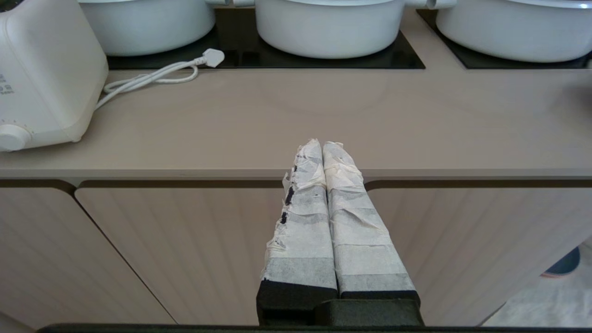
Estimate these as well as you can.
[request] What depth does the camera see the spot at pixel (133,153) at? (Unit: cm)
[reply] 41
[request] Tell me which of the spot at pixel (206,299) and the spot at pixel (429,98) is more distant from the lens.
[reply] spot at pixel (206,299)
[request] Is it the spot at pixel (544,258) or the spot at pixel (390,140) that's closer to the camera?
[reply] spot at pixel (390,140)
